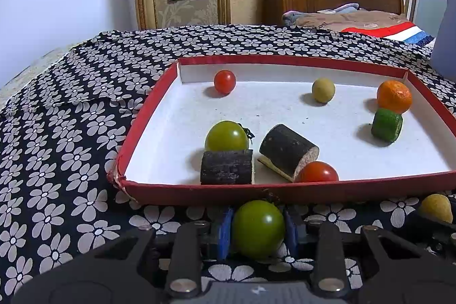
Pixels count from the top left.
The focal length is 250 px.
Under the rule 'ignore the red tomato located at (223, 80) unless it is the farther of it and the green tomato located at (257, 223) from the lens', is the red tomato located at (223, 80) ignored? Return JSON.
Answer:
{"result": "no"}
If this were one lens of a stereo pair, which would show the larger disparity between left and right images: the red tomato located at (223, 80) or the green tomato located at (257, 223)? Return JSON.
Answer:
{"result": "the green tomato"}
